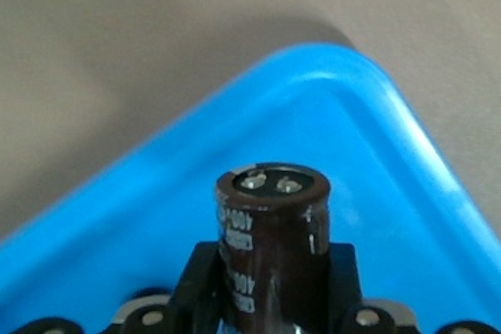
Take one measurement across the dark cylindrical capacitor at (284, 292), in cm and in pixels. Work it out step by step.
Actual span: about 2.5 cm
Opposite edges: (225, 292), (327, 292)
Apparent span = 327 - 225 = 102 px
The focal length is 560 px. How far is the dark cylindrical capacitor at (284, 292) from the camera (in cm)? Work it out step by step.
Distance from the camera = focal length * actual span / apparent span = 560 * 2.5 / 102 = 13.7 cm
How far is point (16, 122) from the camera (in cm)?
24.7
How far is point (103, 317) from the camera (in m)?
0.266
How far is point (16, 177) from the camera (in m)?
0.252
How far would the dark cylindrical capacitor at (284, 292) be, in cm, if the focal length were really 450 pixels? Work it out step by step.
Distance from the camera = focal length * actual span / apparent span = 450 * 2.5 / 102 = 11.0 cm
